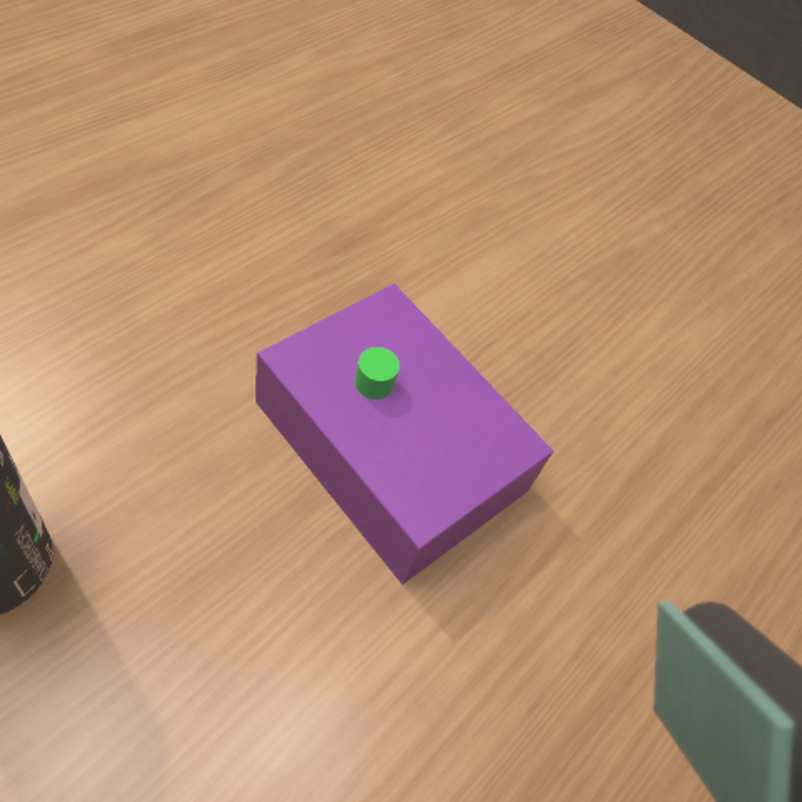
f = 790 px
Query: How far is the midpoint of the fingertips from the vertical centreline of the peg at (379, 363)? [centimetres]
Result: 19 centimetres.
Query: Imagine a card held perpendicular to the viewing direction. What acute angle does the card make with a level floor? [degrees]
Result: 35 deg.
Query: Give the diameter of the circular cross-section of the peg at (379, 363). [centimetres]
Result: 2 centimetres.
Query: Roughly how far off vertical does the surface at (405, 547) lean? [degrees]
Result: 1 deg.
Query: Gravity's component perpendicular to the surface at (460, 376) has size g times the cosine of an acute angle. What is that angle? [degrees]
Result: 0 deg.
